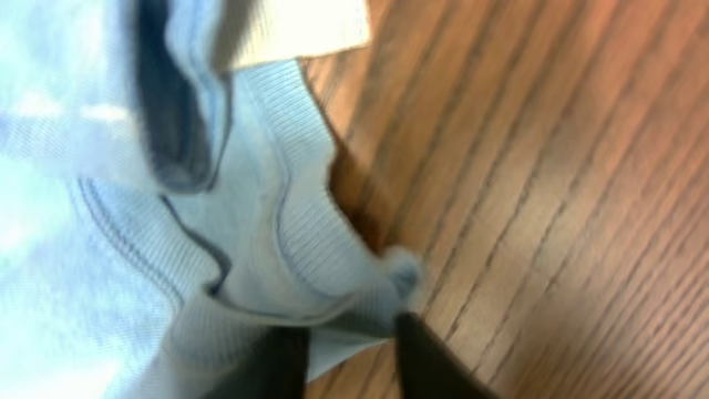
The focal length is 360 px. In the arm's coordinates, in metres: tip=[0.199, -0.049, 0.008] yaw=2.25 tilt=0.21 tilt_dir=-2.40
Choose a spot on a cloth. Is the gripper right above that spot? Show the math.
Cloth: at (181, 244)
Spot straight below the gripper: (350, 316)
Error right in the image ≈ -0.049 m
Error up in the image ≈ 0.019 m
Image right, in the arm's axes = (cos(yaw), sin(yaw)) = (cos(2.25), sin(2.25)) = (-0.628, 0.778)
Image up, in the arm's axes = (-sin(yaw), cos(yaw)) = (-0.778, -0.628)
Move = error right * image right + error up * image up = -0.049 * (-0.628, 0.778) + 0.019 * (-0.778, -0.628) = (0.016, -0.050) m
Goal = tip + move = (0.199, -0.049) + (0.016, -0.050) = (0.215, -0.099) m
Length of the move = sqrt(0.016^2 + (-0.050)^2) = 0.052 m
Lined up (within 0.02 m)? 0.052 >= 0.02, so no
